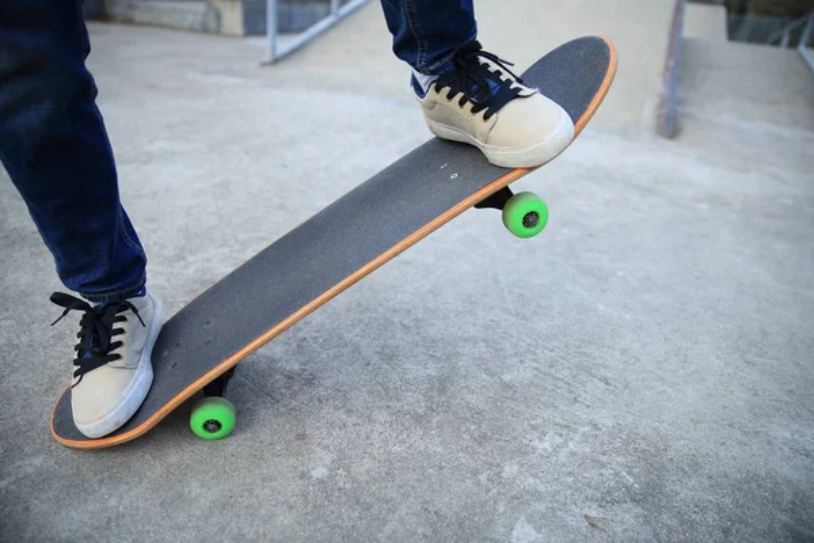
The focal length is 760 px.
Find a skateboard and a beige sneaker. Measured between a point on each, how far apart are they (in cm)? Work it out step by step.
Skateboard: at (339, 253), depth: about 88.9 cm
Beige sneaker: at (494, 111), depth: about 89.9 cm
Difference in the image plane: about 24.8 cm
Depth difference = 89.9 - 88.9 = 1.0 cm
Total distance = sqrt(difference in the image plane^2 + depth difference^2) = sqrt(24.8^2 + 1.0^2) = 24.8 cm
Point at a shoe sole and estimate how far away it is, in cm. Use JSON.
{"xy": [514, 154], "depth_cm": 88.3}
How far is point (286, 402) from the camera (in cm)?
91.0
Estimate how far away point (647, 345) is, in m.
1.073
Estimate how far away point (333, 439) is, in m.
0.856
